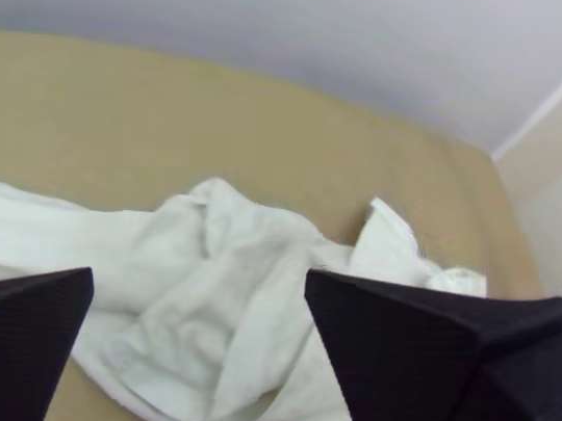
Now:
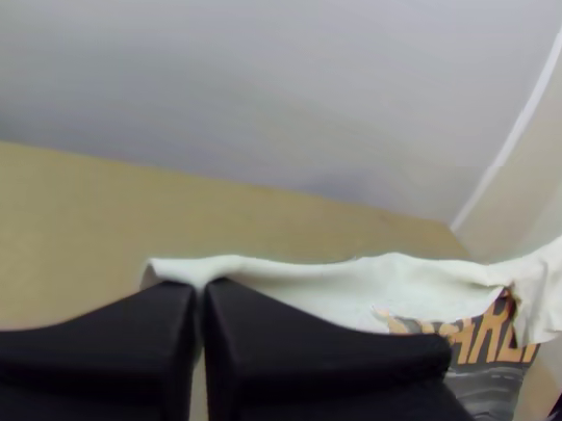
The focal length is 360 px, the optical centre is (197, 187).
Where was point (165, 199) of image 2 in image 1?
[209, 98]
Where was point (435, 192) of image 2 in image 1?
[479, 121]
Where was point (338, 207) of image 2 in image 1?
[388, 121]
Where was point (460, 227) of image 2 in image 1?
[501, 157]
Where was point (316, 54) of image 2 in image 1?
out of view
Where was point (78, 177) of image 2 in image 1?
[109, 71]
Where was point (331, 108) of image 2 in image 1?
[393, 15]
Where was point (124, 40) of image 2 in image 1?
out of view
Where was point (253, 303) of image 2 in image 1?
on the gripper
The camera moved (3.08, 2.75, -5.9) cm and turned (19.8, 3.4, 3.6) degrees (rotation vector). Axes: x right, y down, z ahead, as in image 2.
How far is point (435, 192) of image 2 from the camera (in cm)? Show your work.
Same point in image 1: (479, 121)
Lens distortion: too large to triangulate
Estimated depth: about 87.1 cm
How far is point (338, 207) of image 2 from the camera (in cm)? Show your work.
Same point in image 1: (388, 121)
Lens distortion: too large to triangulate
Estimated depth: about 66.2 cm
